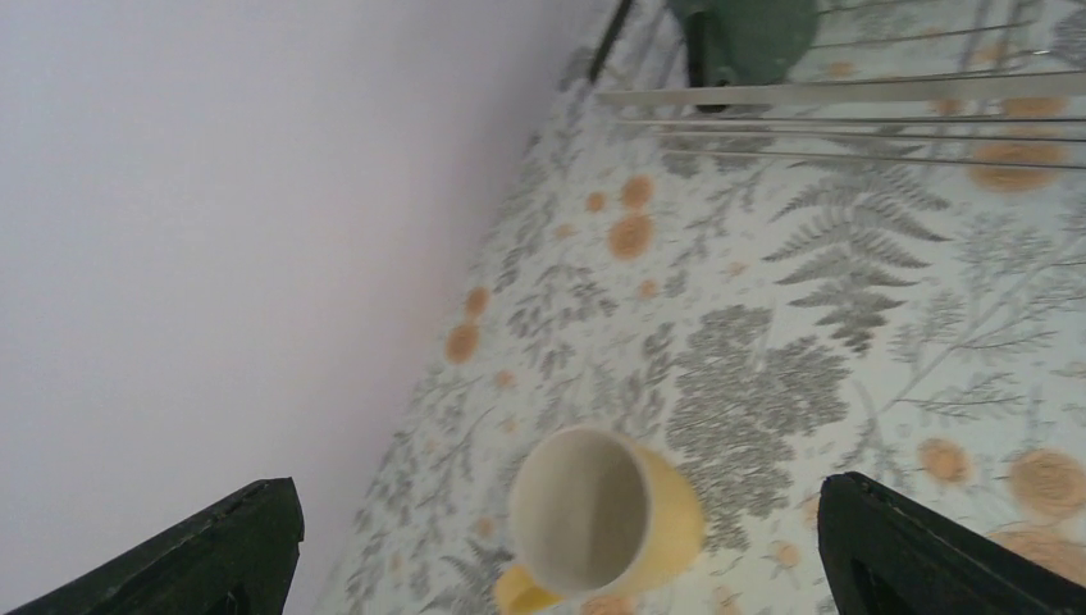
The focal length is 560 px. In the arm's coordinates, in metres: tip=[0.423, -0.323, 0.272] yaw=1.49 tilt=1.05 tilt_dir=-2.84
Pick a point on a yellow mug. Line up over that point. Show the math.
Yellow mug: at (608, 511)
Going straight down, the gripper lands at: (837, 572)
Offset right in the image ≈ -0.116 m
Offset up in the image ≈ 0.038 m
Image right, in the arm's axes = (cos(yaw), sin(yaw)) = (cos(1.49), sin(1.49)) = (0.081, 0.997)
Image up, in the arm's axes = (-sin(yaw), cos(yaw)) = (-0.997, 0.081)
Move = offset right × image right + offset up × image up = -0.116 × (0.081, 0.997) + 0.038 × (-0.997, 0.081) = (-0.047, -0.113) m
Target = tip + move = (0.423, -0.323) + (-0.047, -0.113) = (0.376, -0.436) m
Distance to move = √((-0.047)² + (-0.113)²) = 0.122 m
Already lined up (within 0.02 m)? 0.122 ≥ 0.02, so no
